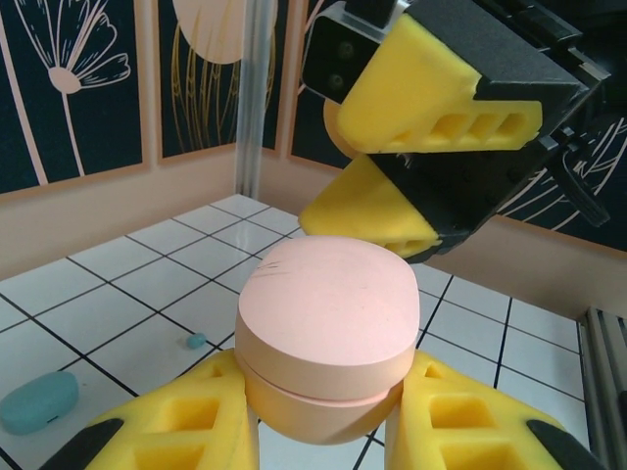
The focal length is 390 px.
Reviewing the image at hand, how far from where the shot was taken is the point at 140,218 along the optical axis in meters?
0.693

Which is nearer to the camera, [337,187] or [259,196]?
[337,187]

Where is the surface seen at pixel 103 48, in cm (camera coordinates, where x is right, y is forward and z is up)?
(-29.4, 54.2, 26.7)

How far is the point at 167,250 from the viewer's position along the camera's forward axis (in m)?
0.633

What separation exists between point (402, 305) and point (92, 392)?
40.7 centimetres

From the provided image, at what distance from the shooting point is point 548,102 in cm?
11.6

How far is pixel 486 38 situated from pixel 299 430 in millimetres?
118

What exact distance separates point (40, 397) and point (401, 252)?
0.353 meters

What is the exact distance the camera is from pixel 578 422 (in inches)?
17.03

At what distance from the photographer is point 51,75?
49.6 centimetres

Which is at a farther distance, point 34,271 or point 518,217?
point 518,217

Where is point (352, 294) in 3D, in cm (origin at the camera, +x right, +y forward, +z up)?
(0.8, 8.0, -1.2)

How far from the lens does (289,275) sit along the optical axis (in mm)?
85

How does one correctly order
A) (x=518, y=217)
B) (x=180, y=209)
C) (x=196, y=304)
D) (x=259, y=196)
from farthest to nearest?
(x=259, y=196)
(x=180, y=209)
(x=518, y=217)
(x=196, y=304)

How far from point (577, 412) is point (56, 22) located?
788 mm

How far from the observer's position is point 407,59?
0.110 m

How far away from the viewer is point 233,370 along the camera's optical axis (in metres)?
0.079

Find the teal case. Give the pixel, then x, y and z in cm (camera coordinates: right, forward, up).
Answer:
(39, 401), at (-24.0, 33.8, -14.5)

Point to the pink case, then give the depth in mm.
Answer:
[323,323], 73 mm
